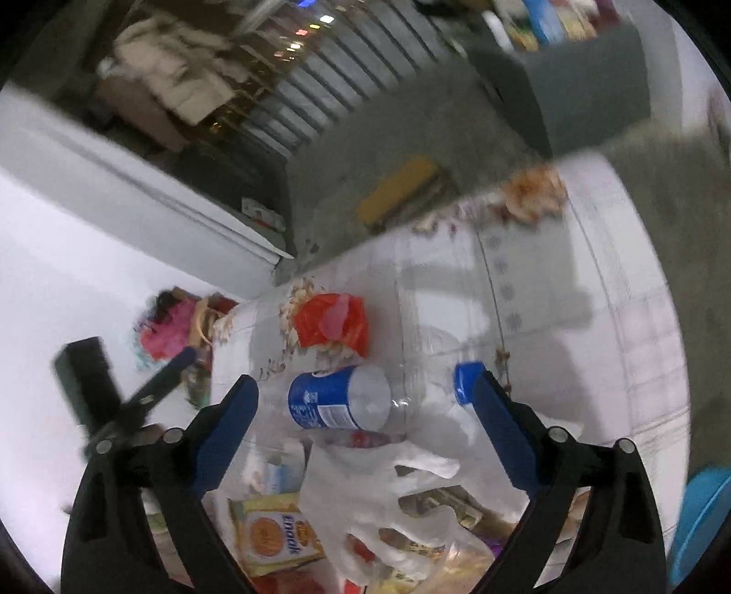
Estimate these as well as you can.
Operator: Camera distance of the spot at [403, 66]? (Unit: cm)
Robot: The camera is separated from the spot at [403, 66] by 144 centimetres.
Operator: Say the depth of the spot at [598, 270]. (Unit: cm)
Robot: The camera sees the spot at [598, 270] at a depth of 16 centimetres.
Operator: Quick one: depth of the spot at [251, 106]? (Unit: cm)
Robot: From the viewpoint of this photo, the spot at [251, 106] is 163 centimetres away.
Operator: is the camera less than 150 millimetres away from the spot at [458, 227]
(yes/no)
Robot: No
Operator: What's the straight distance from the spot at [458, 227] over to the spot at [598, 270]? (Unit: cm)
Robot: Measured point to point, the spot at [458, 227] and the spot at [598, 270] are 14 centimetres apart.
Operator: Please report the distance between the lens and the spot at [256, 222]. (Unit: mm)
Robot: The estimated depth of the spot at [256, 222] from the camera is 1443 millimetres.
